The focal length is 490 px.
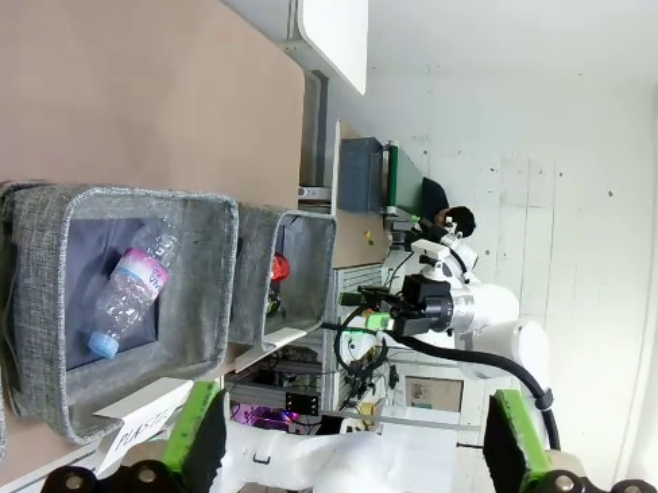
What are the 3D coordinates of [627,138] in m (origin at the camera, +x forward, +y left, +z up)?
(2.964, -2.105, 0.796)

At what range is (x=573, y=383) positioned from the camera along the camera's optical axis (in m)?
3.118

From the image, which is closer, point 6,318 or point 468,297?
point 6,318

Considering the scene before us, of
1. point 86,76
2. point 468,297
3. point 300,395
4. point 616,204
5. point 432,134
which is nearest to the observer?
point 86,76

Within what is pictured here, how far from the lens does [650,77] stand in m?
2.678

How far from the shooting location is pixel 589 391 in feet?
10.055

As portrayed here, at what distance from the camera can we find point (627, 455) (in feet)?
9.311

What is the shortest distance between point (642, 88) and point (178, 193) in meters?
3.553

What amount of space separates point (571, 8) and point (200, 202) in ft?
8.056

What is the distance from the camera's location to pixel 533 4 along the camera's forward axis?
2.228 m

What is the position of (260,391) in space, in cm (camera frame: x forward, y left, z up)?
(214.1, 31.0, -65.6)

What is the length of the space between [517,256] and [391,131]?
1.304 m

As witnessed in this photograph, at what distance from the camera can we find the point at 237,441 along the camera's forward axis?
902 millimetres

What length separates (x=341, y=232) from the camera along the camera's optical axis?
2.148m

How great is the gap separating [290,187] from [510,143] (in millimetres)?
2726

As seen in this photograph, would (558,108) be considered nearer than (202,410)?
No

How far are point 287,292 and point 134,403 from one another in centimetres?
54.9

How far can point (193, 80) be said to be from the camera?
647 millimetres

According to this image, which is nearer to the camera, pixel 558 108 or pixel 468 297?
pixel 468 297

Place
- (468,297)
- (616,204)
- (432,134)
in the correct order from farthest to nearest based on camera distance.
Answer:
(432,134)
(616,204)
(468,297)

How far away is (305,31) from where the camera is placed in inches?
41.25

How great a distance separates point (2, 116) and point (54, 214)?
4.89 inches

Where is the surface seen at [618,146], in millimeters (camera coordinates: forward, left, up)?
(2991, -2031, 734)
